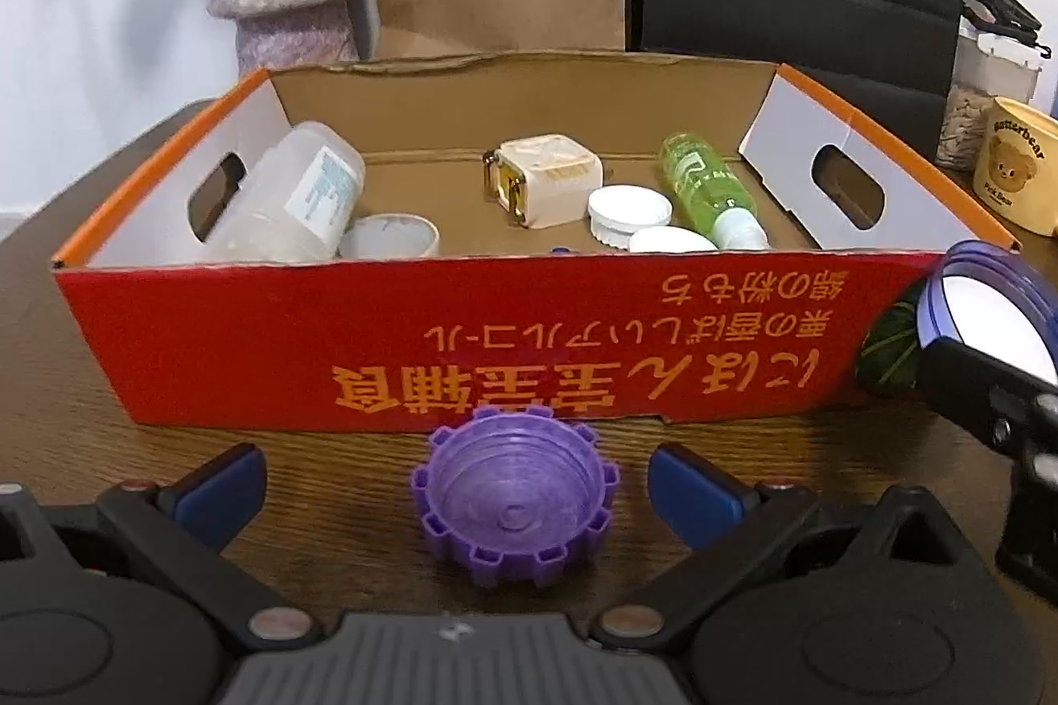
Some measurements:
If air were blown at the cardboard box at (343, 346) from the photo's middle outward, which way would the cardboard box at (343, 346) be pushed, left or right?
Left
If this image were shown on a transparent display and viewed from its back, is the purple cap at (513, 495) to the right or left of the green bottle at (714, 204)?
Right
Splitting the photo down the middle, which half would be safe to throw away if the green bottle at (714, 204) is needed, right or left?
Left
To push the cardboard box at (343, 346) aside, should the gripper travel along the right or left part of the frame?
Left
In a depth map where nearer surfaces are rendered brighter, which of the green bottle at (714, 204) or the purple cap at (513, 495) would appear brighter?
The purple cap
